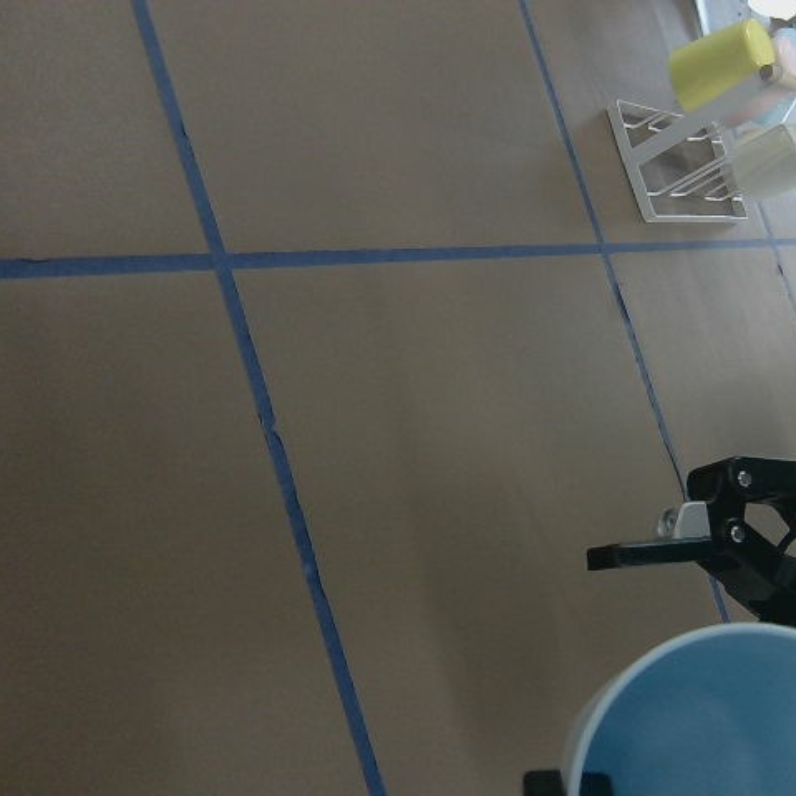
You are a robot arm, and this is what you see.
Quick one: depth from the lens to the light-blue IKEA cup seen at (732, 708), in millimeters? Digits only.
227
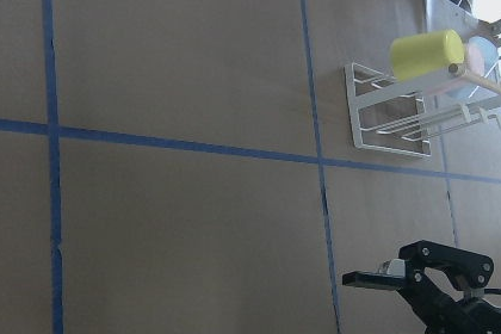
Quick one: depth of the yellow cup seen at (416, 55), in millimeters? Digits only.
786
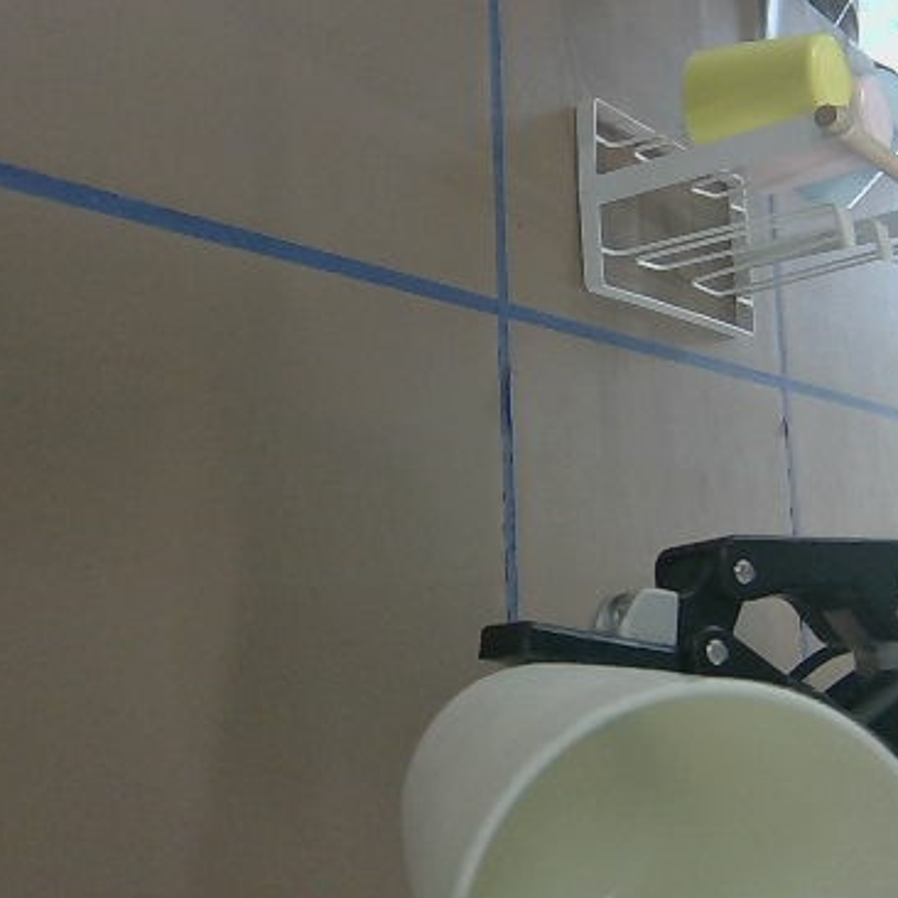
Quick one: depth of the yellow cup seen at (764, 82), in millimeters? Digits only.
693
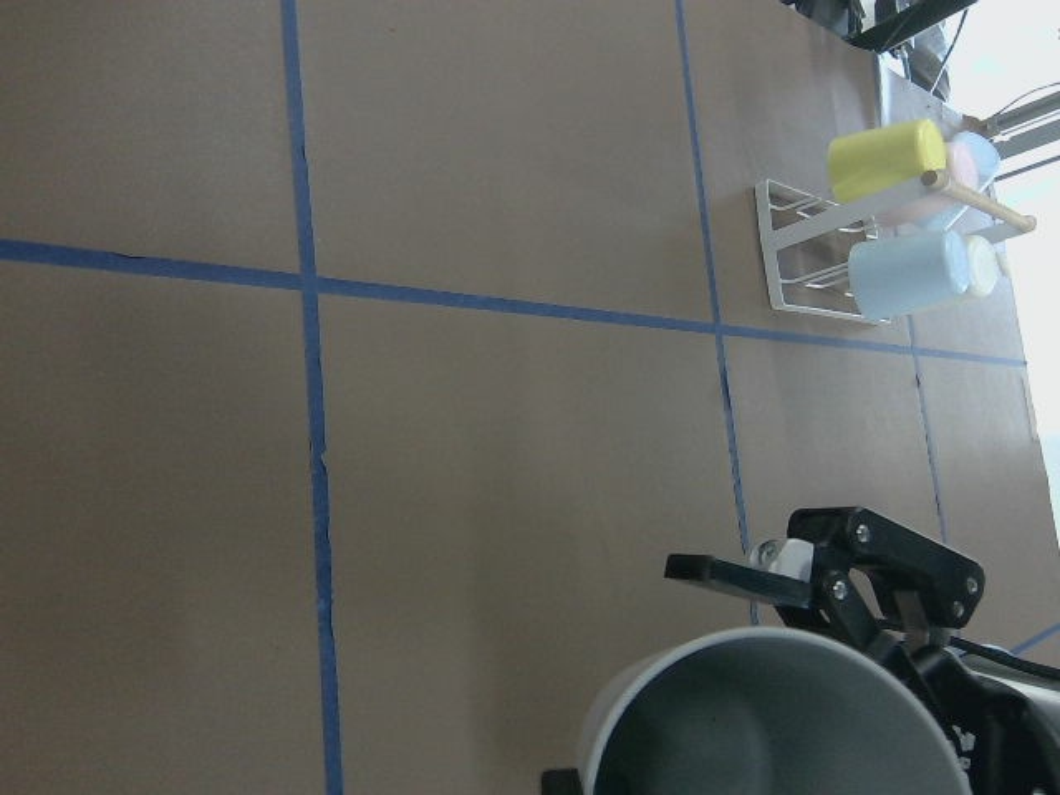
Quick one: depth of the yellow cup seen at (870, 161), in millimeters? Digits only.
698
